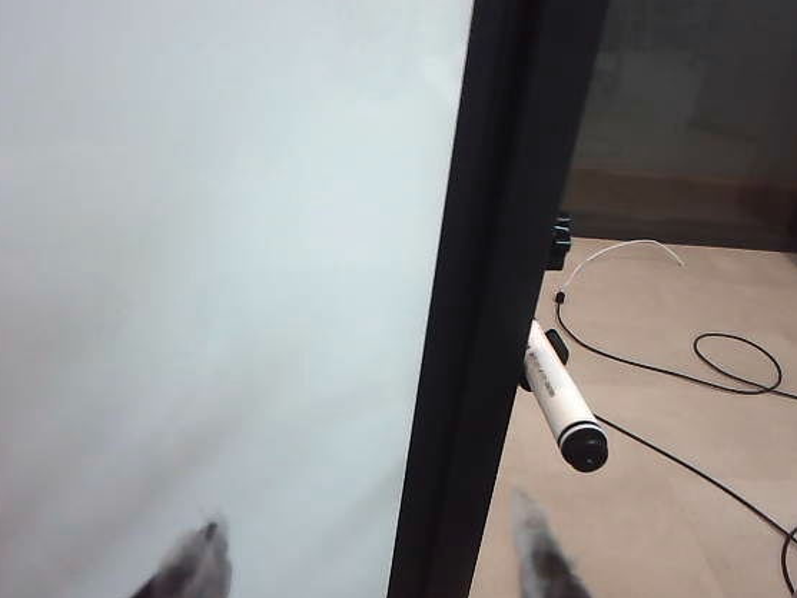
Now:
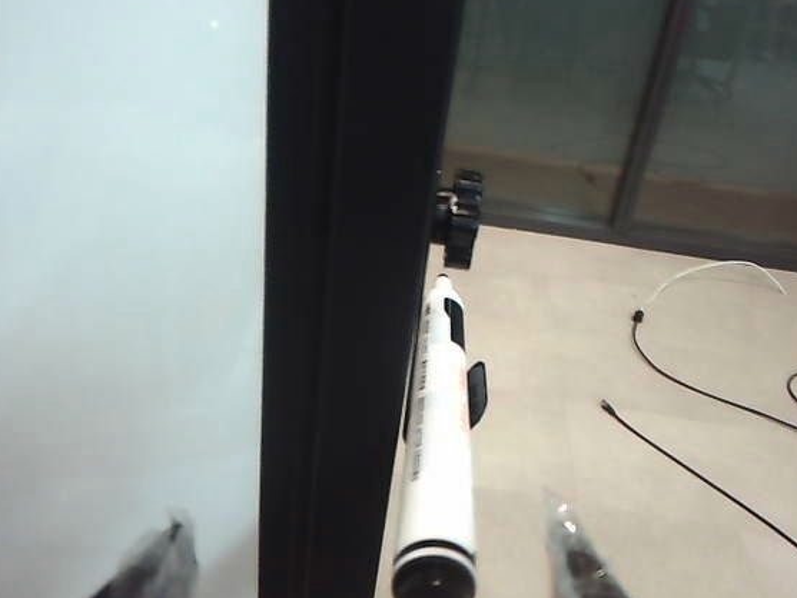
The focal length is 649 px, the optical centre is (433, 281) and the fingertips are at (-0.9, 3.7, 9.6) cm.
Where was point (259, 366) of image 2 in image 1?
[424, 343]
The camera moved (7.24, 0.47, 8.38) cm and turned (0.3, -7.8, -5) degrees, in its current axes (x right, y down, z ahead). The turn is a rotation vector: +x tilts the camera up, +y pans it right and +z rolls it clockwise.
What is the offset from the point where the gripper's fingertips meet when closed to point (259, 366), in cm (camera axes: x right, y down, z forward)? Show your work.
In image 1: (424, 343)
Lens distortion: small
With the camera's turn undone = (424, 343) rotated by (-0.3, 7.8, 5) degrees = (507, 350)
Shift in x = 507 − 259 = 248 px
Pixels from centre = 507 − 433 = 74 px
Depth = (focal length × move right − pixels from centre × move ahead) / shift = (649 × 7.24 − 74 × 8.38) / 248 = (4698.76 − 620.12) / 248 = 4078.64 / 248 = 16.4 cm
Right of the camera = (x − centre x) × depth / focal length = (259 − 433) × 16.4 / 649 = -4.4 cm
Down from the camera = (y − centre y) × depth / focal length = (366 − 281) × 16.4 / 649 = 2.1 cm
Offset = (right, down, depth) − fingertips = (-4.4, 2.1, 16.4) − (-0.9, 3.7, 9.6) = (-3.5, -1.6, 6.8) cm
If I closed now, would that point be between the fingertips? no
